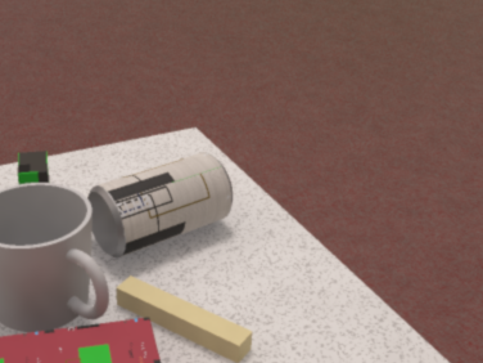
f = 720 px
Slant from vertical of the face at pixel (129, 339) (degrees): 90 deg
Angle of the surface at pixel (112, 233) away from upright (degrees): 1 deg
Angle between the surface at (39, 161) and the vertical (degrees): 89 deg
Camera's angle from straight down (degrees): 60 deg
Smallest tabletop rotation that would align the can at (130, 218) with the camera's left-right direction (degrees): 38 deg
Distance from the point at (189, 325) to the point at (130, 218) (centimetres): 11.1 cm
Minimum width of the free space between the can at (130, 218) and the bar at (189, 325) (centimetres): 3.1 cm
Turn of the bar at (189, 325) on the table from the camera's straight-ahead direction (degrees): 61 deg
